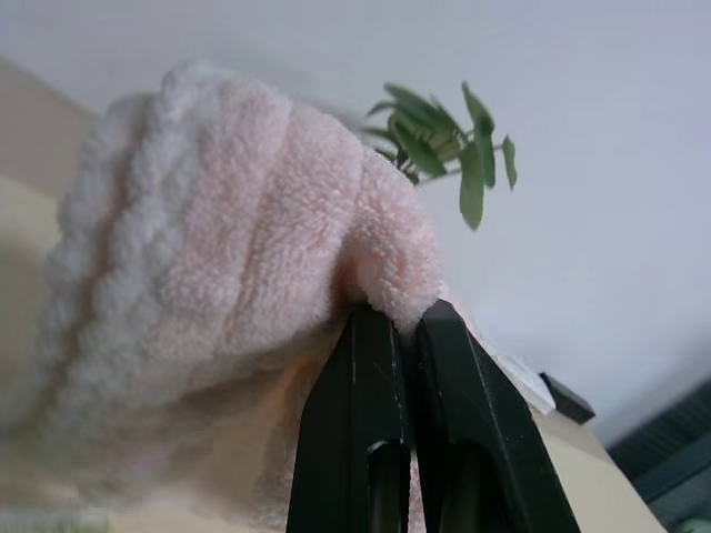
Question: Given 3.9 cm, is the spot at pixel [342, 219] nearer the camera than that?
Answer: no

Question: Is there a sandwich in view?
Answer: no

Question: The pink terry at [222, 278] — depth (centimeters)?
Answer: 7.0 cm

